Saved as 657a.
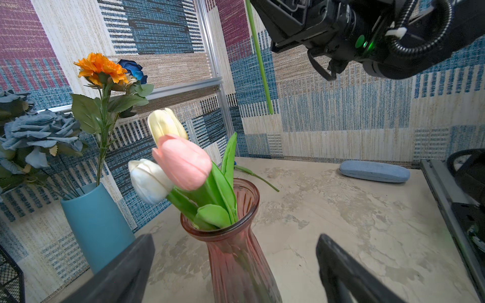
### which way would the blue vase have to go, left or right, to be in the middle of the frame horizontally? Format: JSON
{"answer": "right"}

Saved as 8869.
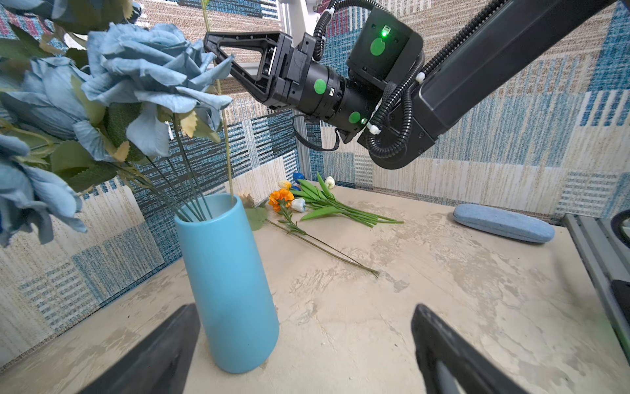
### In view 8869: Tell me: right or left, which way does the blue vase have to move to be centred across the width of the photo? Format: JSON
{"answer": "right"}

